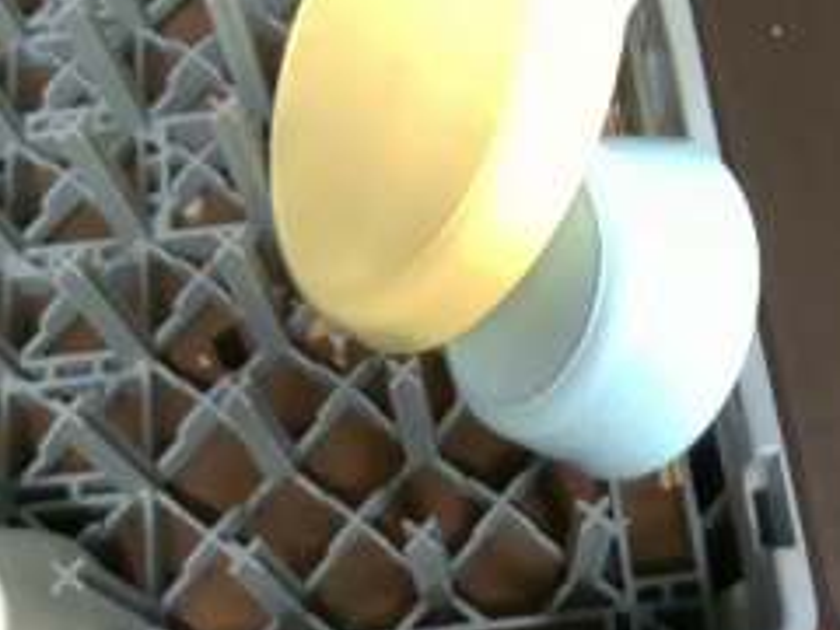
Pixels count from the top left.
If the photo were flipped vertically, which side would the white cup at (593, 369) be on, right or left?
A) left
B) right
B) right
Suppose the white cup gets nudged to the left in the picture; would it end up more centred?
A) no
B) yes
B) yes
